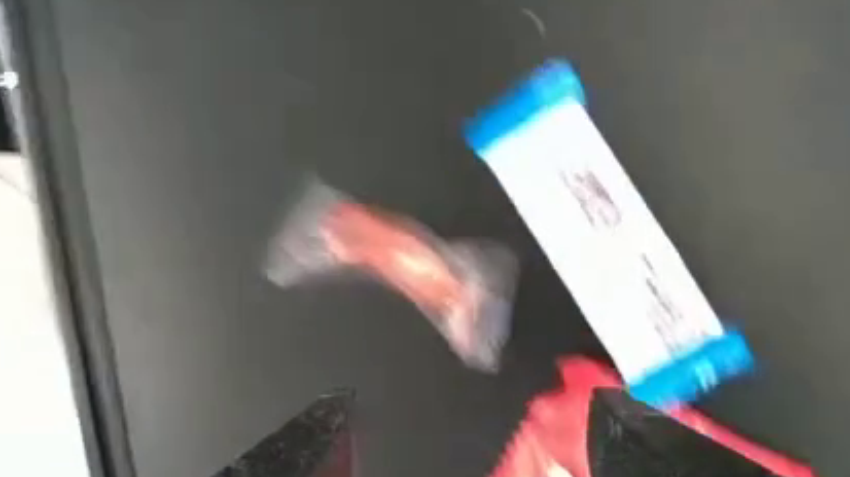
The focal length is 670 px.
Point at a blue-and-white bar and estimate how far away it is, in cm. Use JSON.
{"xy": [601, 249], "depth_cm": 17.7}
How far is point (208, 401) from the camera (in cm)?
23.1
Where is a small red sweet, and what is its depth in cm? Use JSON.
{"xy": [398, 268], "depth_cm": 20.3}
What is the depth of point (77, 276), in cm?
24.2
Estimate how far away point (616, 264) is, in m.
0.176
